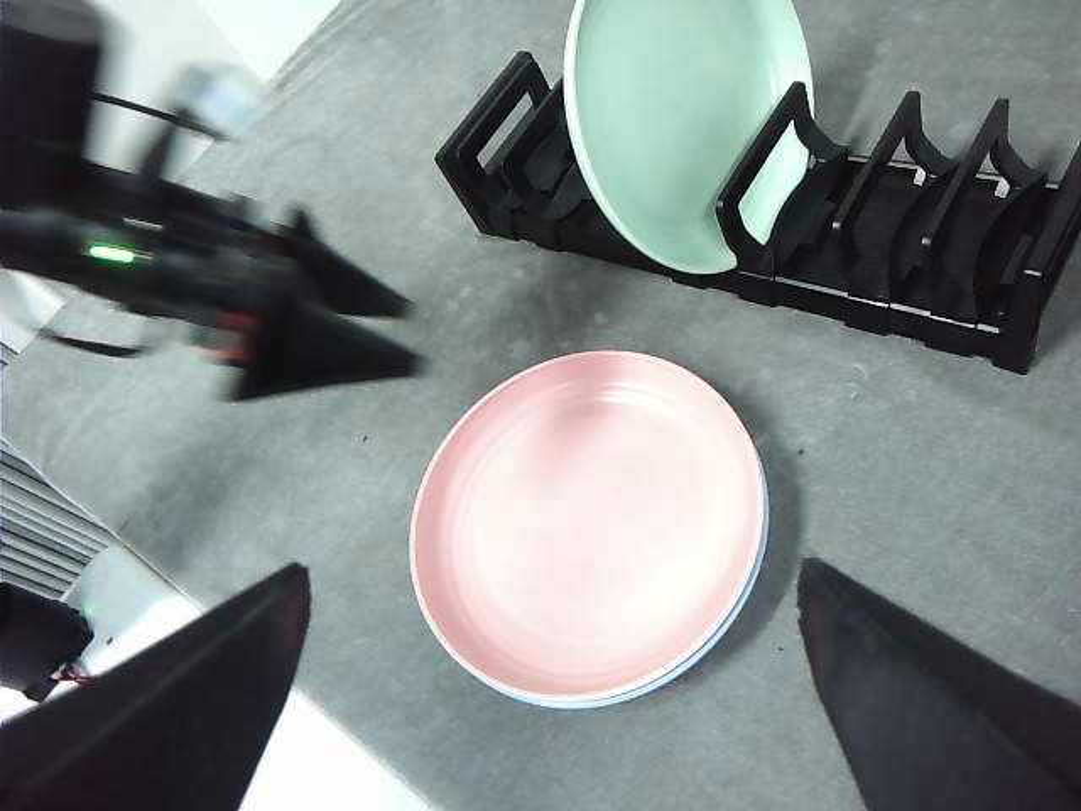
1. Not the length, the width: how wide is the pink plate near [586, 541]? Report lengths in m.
0.197
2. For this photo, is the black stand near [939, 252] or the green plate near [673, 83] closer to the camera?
black stand
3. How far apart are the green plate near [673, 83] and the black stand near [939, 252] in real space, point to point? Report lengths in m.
0.183
